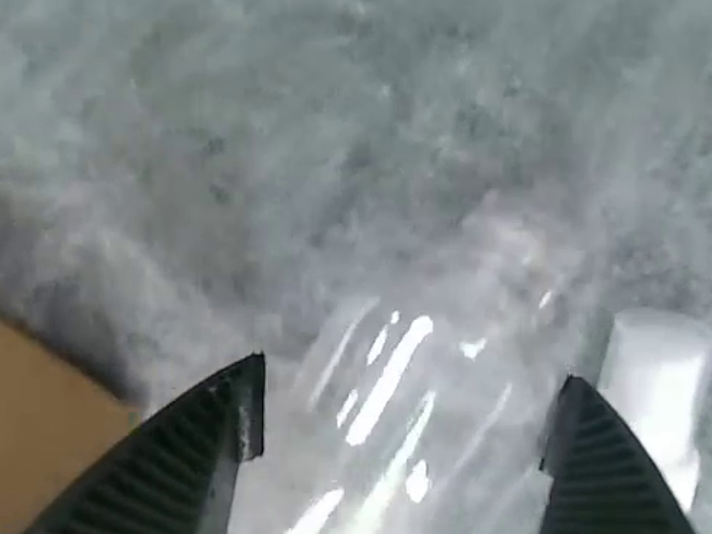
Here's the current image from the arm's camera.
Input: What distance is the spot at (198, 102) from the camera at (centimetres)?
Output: 12.4 centimetres
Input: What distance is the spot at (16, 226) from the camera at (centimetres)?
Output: 13.2 centimetres
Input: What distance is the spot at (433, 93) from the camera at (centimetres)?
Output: 12.2 centimetres
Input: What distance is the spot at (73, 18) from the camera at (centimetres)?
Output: 12.0 centimetres
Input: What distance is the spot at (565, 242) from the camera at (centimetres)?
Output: 13.1 centimetres
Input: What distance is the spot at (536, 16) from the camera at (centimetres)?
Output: 11.8 centimetres
